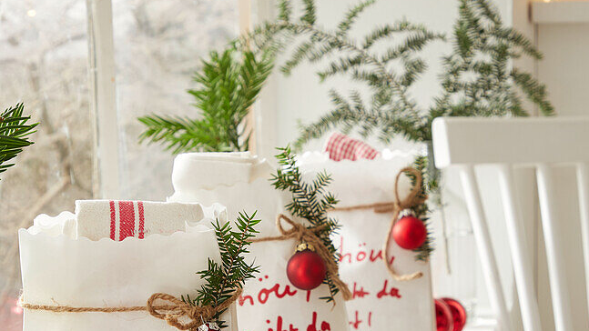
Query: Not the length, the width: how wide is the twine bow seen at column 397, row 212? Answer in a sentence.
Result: For the twine bow seen at column 397, row 212, the width is 49 millimeters.
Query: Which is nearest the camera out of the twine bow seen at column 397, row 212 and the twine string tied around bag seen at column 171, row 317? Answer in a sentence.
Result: Of the two, the twine bow seen at column 397, row 212 and the twine string tied around bag seen at column 171, row 317, the one nearest the camera is the twine string tied around bag.
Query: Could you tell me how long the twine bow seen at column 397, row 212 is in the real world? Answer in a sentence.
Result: The true length of the twine bow seen at column 397, row 212, not its pixel size, is 122 millimeters.
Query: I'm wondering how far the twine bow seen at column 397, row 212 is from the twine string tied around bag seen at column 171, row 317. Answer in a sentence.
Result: The distance separating the twine string tied around bag seen at column 171, row 317 and the twine bow seen at column 397, row 212 is roughly 576 millimeters.
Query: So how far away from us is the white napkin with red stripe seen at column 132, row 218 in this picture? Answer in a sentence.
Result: Relative to the camera, the white napkin with red stripe seen at column 132, row 218 sits at a depth of 1104 millimeters.
